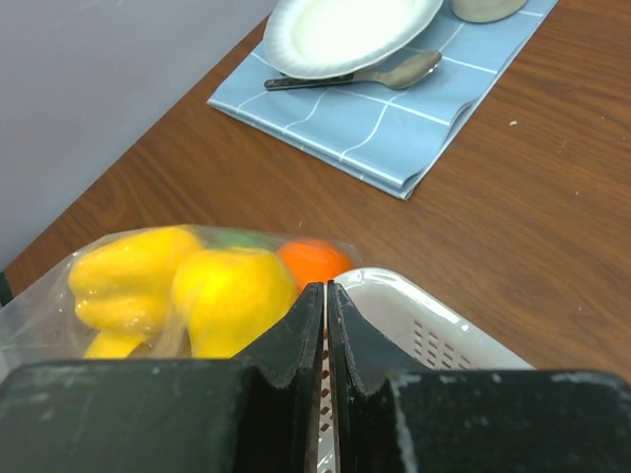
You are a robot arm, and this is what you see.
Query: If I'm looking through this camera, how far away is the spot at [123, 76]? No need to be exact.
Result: 542 mm
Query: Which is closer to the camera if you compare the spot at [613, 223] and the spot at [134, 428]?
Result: the spot at [134, 428]
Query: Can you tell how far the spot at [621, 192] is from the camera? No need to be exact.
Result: 308 mm
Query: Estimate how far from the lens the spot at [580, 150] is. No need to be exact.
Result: 334 mm
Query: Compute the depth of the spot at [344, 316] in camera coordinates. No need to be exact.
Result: 106 mm
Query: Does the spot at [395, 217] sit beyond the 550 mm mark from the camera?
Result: no
